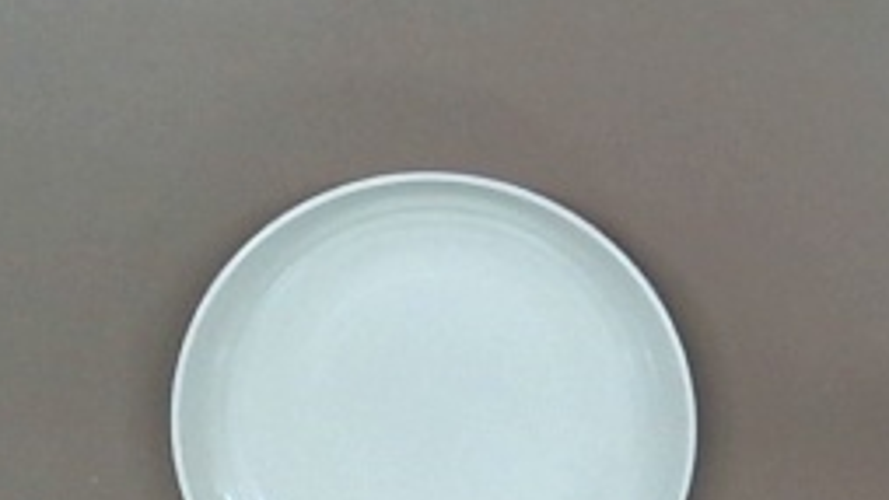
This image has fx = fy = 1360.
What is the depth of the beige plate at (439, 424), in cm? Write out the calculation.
Actual span ≈ 20.0 cm
Opposite edges: (173, 424), (698, 424)
Span in the image = 698 - 173 = 525 px
Distance = focal length · actual span / span in the image = 1360 · 20.0 / 525 = 51.8 cm
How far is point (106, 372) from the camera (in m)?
0.53
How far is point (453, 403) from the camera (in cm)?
53.4
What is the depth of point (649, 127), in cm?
51.1
